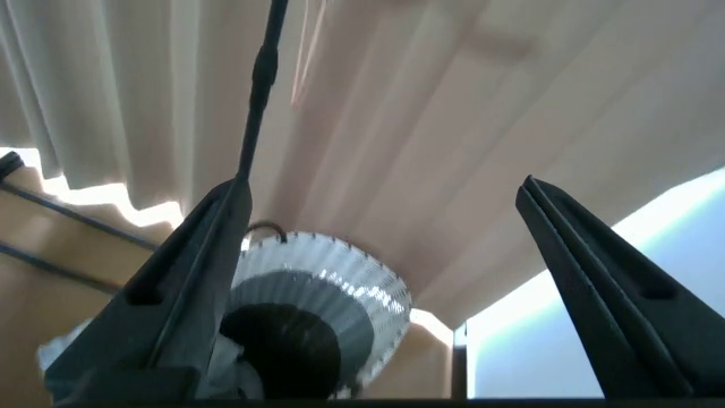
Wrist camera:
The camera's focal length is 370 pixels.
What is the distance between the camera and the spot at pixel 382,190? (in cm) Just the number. 96.2
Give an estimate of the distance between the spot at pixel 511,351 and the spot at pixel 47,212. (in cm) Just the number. 132.4
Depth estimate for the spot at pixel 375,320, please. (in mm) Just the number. 857
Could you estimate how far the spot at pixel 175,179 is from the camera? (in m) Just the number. 1.022
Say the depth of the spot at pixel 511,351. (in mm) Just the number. 1001
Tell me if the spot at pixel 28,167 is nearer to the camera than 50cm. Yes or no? no
